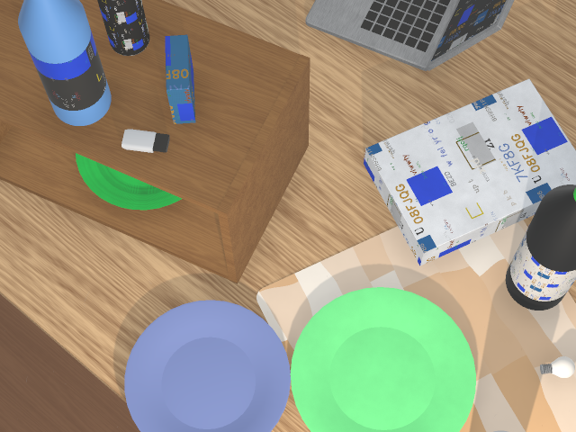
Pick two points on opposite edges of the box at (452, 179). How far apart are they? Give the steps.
Physical span ≈ 28.1 cm
Opposite edges: (389, 208), (563, 130)
Span in pixels = √((563 - 389)² + (208 - 130)²) = 191 px
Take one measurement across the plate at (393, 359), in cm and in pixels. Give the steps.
Physical span ≈ 24.9 cm
Opposite edges: (292, 359), (472, 359)
Span in pixels = 472 - 292 = 180 px
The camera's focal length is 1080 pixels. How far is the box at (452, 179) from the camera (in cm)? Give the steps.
Distance from the camera = focal length × physical span / span in pixels = 1080 × 28.1 / 191 = 158.9 cm
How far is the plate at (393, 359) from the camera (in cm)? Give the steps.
Distance from the camera = focal length × physical span / span in pixels = 1080 × 24.9 / 180 = 149.4 cm
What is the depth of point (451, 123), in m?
1.599
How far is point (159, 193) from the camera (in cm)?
159.1
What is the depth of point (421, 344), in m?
1.515
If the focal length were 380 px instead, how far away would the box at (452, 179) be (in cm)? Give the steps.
Distance from the camera = focal length × physical span / span in pixels = 380 × 28.1 / 191 = 55.9 cm
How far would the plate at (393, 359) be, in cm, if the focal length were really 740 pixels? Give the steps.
Distance from the camera = focal length × physical span / span in pixels = 740 × 24.9 / 180 = 102.4 cm
